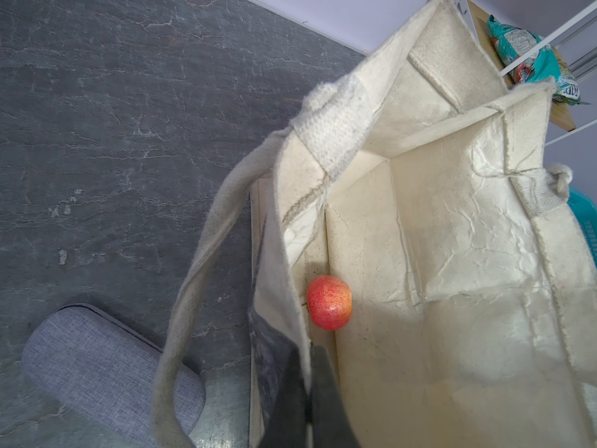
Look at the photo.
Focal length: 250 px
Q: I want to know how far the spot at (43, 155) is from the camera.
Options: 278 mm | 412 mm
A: 278 mm
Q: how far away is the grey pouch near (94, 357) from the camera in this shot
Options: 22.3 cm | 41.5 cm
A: 22.3 cm
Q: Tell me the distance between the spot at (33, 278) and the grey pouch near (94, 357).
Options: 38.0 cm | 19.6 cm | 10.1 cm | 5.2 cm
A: 10.1 cm
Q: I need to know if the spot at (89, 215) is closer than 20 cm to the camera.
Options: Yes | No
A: No
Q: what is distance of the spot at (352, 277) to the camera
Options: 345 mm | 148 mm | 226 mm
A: 345 mm
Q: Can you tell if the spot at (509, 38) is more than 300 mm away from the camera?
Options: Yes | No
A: Yes
